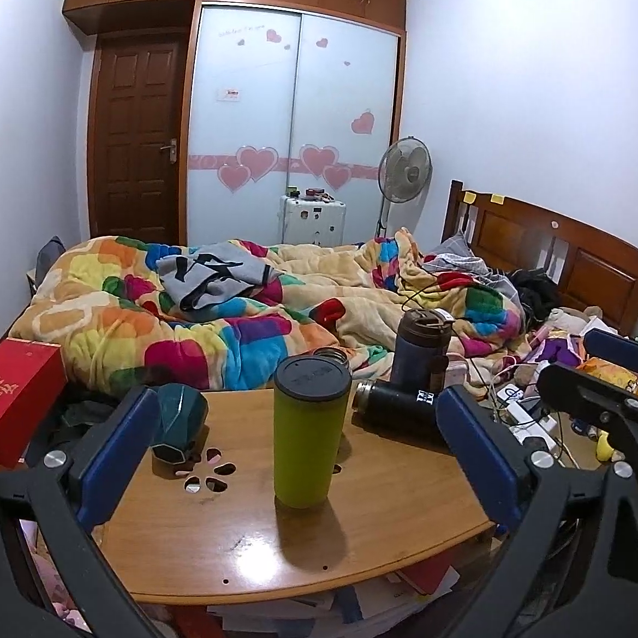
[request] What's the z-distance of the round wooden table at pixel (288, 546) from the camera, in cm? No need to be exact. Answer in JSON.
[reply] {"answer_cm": 27}
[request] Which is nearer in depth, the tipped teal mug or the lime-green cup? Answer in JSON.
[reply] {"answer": "lime-green cup"}
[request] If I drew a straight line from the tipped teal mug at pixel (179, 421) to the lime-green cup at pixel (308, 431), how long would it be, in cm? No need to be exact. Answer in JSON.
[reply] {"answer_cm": 19}
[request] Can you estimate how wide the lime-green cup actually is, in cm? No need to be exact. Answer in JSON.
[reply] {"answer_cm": 6}
